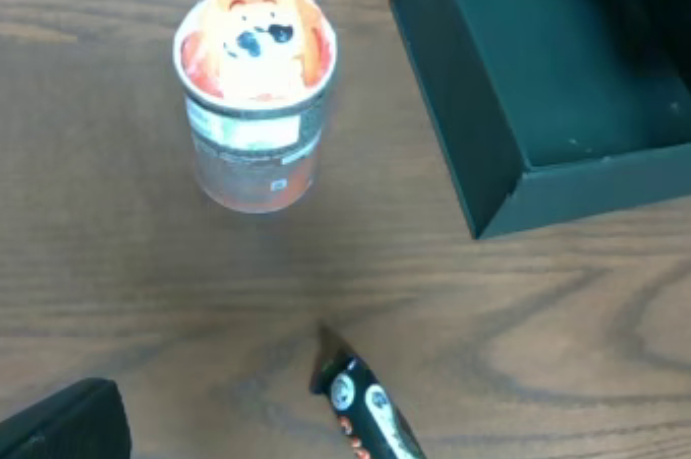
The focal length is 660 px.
Looking down the gripper's axis, the fingertips are behind the small black candy bar by 14.0 centimetres.
The small black candy bar lies to the gripper's left.
